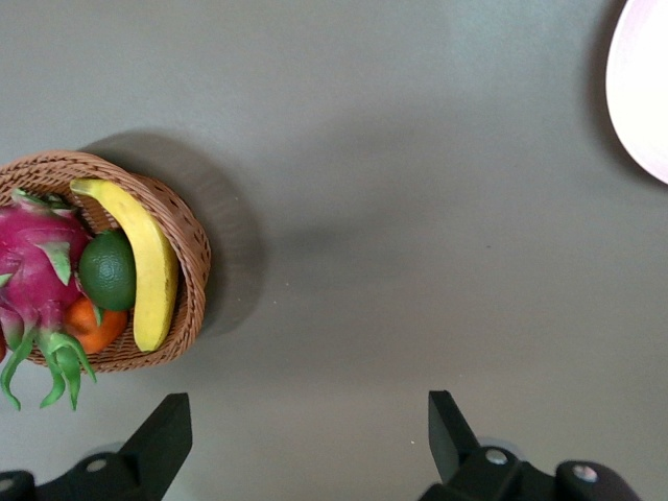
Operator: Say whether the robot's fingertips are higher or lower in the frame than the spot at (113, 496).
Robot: Higher
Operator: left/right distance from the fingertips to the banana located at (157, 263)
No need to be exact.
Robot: Left: 7 inches
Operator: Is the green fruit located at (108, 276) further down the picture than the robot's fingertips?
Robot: No
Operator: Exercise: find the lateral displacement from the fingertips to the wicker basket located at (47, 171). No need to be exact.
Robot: Left: 11 inches
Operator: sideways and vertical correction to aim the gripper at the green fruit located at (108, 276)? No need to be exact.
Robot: Left: 8 inches and up: 0 inches
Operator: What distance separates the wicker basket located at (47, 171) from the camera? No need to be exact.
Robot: Approx. 15 inches
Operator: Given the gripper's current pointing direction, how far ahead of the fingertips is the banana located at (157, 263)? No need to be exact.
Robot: Approx. 10 inches
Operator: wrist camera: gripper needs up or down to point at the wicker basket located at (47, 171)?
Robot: Up
